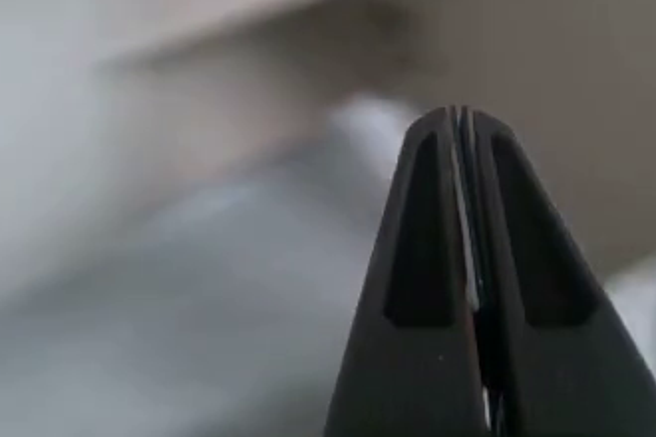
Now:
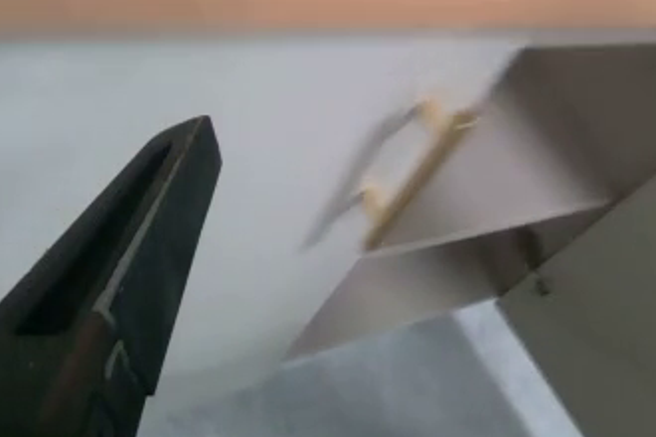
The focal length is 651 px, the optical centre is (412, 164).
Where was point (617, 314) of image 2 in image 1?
[500, 65]
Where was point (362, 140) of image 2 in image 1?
out of view
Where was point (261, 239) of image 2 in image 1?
out of view
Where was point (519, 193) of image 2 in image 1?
out of view
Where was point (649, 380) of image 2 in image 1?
[547, 124]
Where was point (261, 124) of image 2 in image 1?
out of view
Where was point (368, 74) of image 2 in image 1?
out of view
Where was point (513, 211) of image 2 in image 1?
out of view
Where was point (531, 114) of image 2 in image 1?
out of view
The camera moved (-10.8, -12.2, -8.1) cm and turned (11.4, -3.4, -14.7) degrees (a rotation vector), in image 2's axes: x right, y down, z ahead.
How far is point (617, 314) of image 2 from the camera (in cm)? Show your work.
Match in image 1: (500, 65)
Lens distortion: small
Corrected for the turn = (500, 65) rotated by (-11.4, 3.4, 14.7) degrees = (545, 224)
Disparity in y = 224 - 314 = -90 px
Pixels from centre = 224 - 164 = 60 px
Depth = (focal length · move down - pixels from centre · move ahead) / disparity = (651 · (-12.2) - 60 · (-8.1)) / (-90) = (-7942.2 - (-486)) / (-90) = -7456.2 / (-90) = 82.8 cm
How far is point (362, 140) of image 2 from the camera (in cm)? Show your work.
Match in image 1: out of view, so can't triangulate
Estimated depth ≈ 34.7 cm
